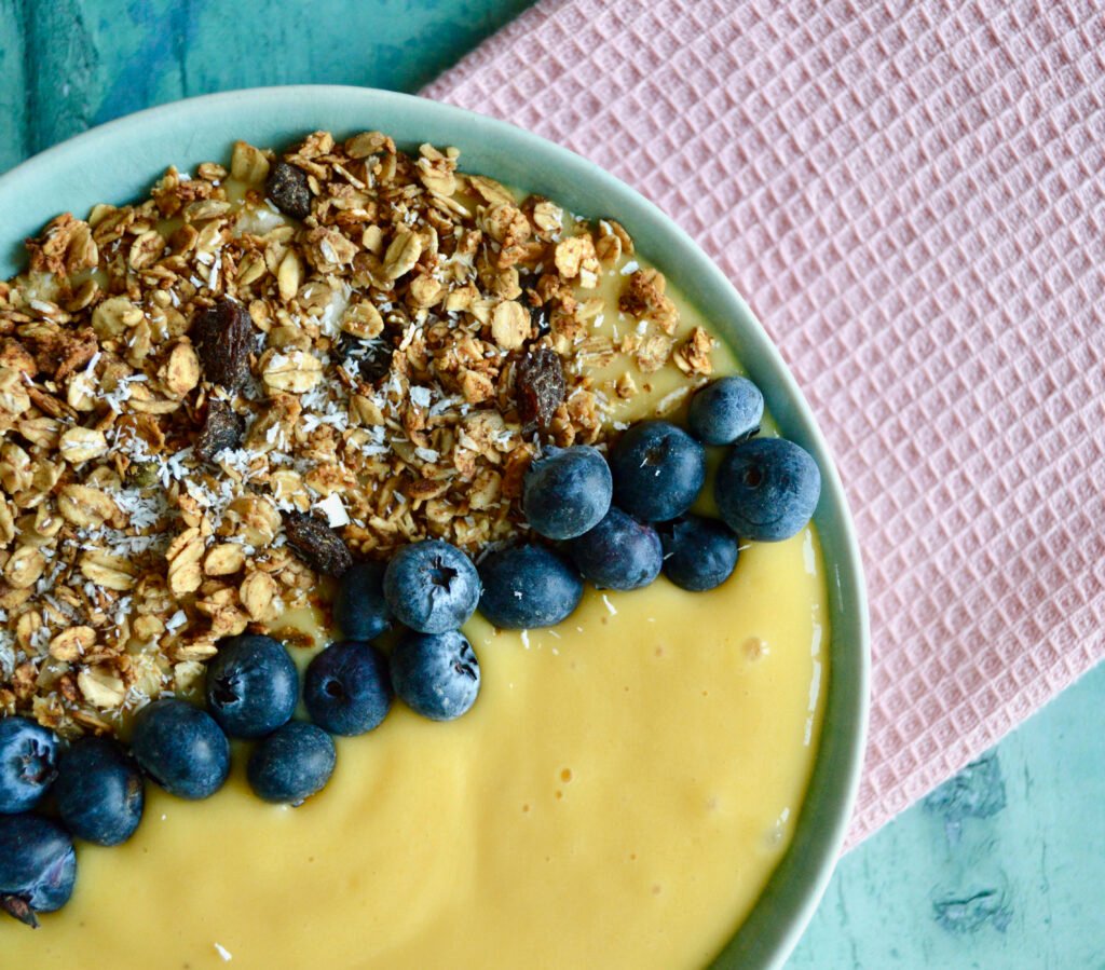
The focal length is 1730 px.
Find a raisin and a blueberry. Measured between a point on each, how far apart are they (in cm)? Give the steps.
Raisin: at (223, 342), depth ≈ 27.5 cm
Blueberry: at (250, 686), depth ≈ 27.5 cm
Offset in the image plane ≈ 5.5 cm
Depth offset = 27.5 - 27.5 = 0.0 cm
Straight-line distance = √(offset in the image plane² + depth offset²) = √(5.5² + 0.0²) = 5.5 cm
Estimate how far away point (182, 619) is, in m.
0.280
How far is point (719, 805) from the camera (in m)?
0.292
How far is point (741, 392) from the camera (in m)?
0.287
